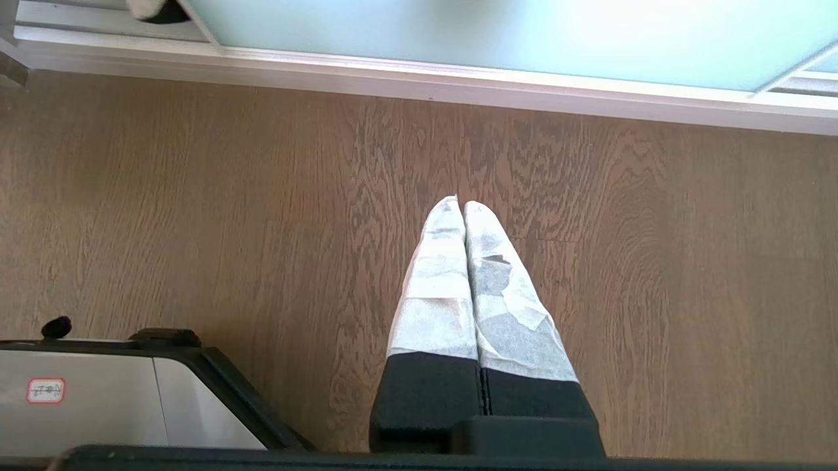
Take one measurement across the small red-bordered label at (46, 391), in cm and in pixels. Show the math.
Actual size ≈ 3.3 cm
Opposite edges: (27, 391), (64, 391)
Size in pixels = 64 - 27 = 37 px
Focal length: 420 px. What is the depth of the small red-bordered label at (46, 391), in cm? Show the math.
Distance from the camera = focal length * actual size / size in pixels = 420 * 3.3 / 37 = 37.5 cm
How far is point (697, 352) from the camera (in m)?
0.67
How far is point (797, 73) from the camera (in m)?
0.59
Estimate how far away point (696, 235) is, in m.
0.70
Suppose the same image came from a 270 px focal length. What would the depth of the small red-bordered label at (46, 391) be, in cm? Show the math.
Distance from the camera = focal length * actual size / size in pixels = 270 * 3.3 / 37 = 24.1 cm
